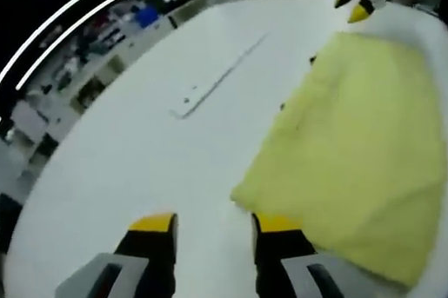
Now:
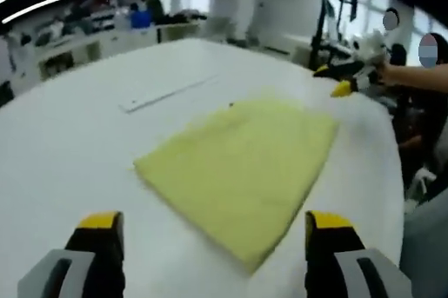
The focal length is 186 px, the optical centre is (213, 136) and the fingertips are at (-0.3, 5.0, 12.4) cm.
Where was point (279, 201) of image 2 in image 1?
[425, 187]
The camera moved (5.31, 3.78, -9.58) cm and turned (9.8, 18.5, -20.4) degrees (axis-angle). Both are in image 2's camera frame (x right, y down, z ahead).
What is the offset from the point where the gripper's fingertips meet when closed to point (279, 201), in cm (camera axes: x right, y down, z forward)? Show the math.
In image 1: (425, 187)
Lens distortion: too large to triangulate
Depth ≈ 21.0 cm
Right of the camera ≈ 8.3 cm
Down from the camera ≈ 8.1 cm
Offset = (right, down, depth) − fingertips = (8.3, 8.1, 21.0) − (-0.3, 5.0, 12.4) = (8.6, 3.1, 8.6) cm
If I closed now, would that point be between the fingertips? no
